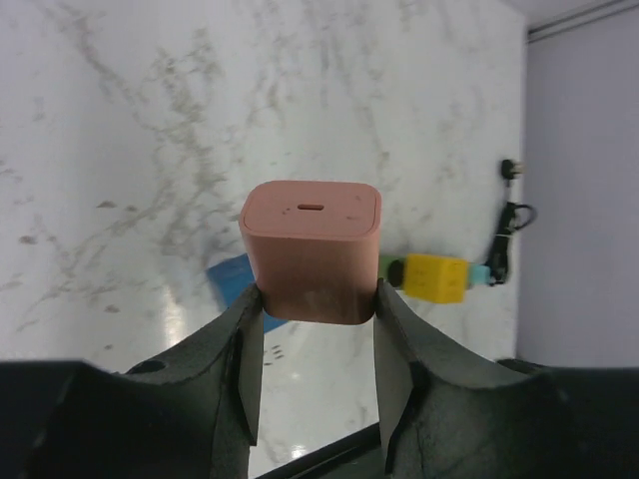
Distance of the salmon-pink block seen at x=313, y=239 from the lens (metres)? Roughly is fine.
0.11 metres

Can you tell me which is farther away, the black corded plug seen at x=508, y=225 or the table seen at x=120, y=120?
The black corded plug

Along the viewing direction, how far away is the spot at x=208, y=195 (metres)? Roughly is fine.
0.39 metres

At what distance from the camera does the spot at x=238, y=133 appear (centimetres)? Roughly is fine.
41 centimetres

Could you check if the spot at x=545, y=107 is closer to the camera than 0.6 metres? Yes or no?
No

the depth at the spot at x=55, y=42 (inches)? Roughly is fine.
12 inches

